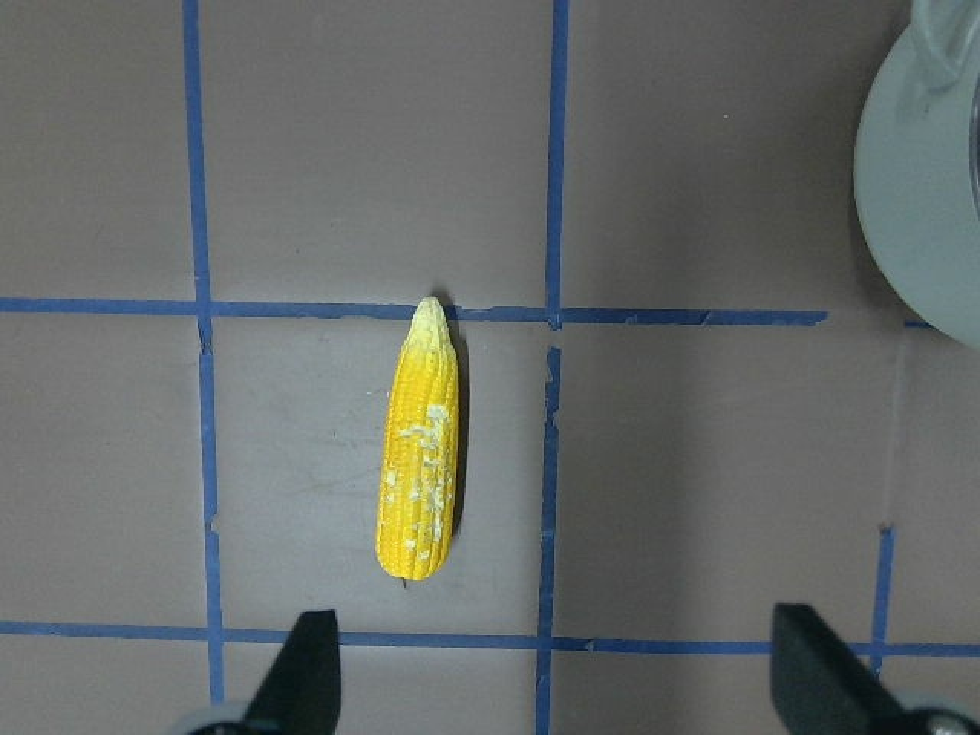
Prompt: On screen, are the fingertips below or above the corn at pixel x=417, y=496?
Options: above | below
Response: below

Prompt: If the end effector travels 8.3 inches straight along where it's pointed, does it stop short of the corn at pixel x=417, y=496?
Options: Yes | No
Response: Yes

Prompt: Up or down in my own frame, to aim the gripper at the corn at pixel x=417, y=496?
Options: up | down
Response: down

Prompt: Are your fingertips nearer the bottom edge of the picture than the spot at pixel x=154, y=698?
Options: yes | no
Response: no

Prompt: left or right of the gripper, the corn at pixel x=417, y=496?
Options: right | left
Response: left

